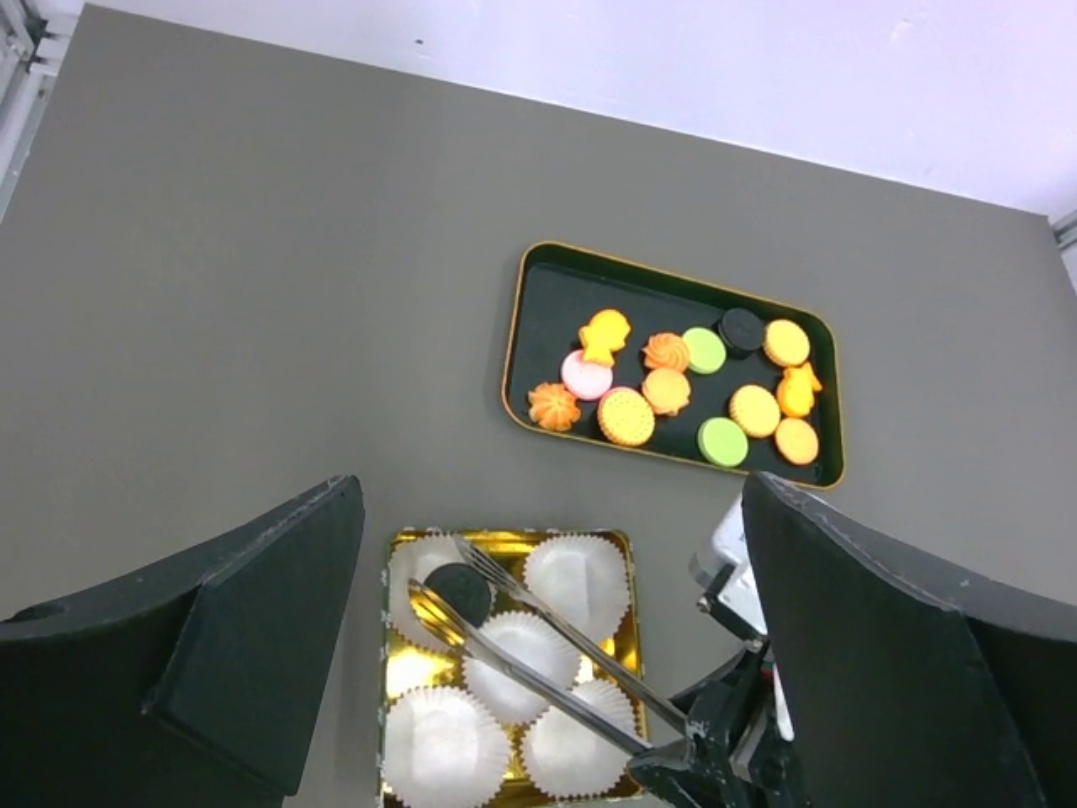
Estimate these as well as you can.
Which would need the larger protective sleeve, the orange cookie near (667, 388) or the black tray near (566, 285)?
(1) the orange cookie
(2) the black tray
2
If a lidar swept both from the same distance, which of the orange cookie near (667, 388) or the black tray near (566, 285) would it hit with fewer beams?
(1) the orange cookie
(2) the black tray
1
